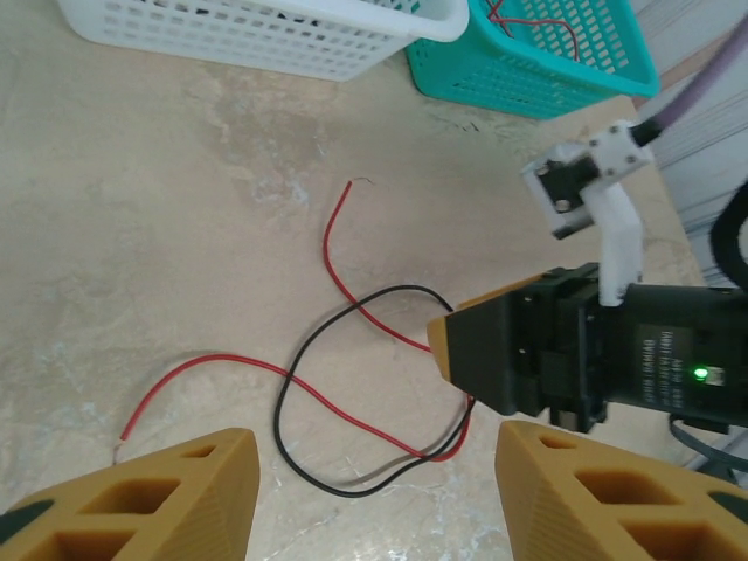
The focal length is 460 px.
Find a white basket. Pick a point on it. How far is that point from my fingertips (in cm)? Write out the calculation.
Where the fingertips would meet: pixel (373, 443), depth ~ 9.4 cm
White basket: pixel (331, 40), depth ~ 29.0 cm
Ahead = object depth - fingertip depth = 29.0 - 9.4 = 19.6 cm
Right of the fingertips ~ -2.5 cm
Down from the fingertips ~ -18.6 cm
Total distance = sqrt(ahead**2 + right**2 + down**2) = sqrt(19.6**2 + (-2.5)**2 + (-18.6)**2) = 27.1 cm
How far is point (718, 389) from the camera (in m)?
0.170
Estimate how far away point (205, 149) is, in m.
0.292
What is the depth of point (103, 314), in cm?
23.5
